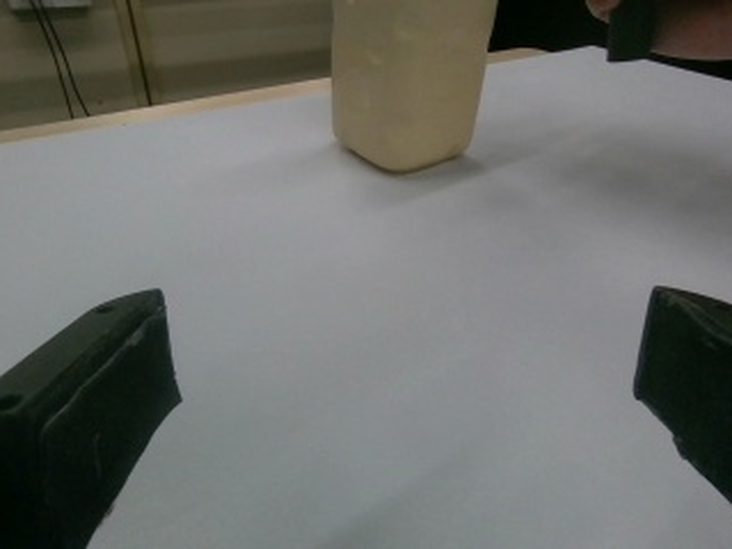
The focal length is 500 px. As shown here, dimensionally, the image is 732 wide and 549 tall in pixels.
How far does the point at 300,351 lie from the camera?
0.670 ft

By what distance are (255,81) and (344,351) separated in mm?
1542

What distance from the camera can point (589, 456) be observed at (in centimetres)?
17.2

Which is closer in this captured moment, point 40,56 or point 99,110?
point 40,56

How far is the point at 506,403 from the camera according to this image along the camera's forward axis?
0.617 ft

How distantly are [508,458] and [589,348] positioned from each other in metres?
0.071

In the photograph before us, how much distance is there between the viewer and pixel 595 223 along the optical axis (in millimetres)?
296

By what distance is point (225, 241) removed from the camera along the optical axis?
26.4cm

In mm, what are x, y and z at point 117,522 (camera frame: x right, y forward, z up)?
(-74, 145, -74)

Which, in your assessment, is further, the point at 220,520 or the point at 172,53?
the point at 172,53

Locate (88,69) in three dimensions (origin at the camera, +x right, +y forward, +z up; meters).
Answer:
(-0.715, 1.253, 0.526)

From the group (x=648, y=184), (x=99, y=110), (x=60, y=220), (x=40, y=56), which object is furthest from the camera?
(x=99, y=110)

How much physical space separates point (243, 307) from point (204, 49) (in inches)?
56.26

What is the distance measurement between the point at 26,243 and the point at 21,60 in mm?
1211

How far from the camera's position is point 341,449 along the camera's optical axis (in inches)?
6.66

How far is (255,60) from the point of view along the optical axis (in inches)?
60.14

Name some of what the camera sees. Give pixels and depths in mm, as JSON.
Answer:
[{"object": "cream cup", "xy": [408, 78], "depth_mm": 289}]

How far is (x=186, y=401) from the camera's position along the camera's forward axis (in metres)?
0.182
